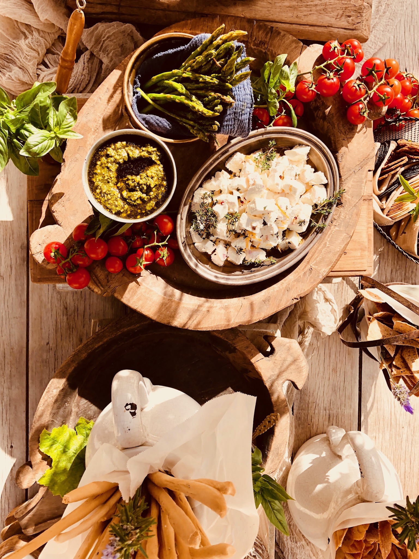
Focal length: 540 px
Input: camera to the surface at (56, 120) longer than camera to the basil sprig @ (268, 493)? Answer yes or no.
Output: no
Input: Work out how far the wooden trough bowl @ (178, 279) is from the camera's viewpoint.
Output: 71.6 cm
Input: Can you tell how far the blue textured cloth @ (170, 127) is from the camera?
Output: 64.2 cm
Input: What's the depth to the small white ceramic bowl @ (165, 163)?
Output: 63.6 cm
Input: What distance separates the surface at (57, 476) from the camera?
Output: 66.1 cm
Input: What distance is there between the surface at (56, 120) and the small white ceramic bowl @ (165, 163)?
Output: 13.1 cm
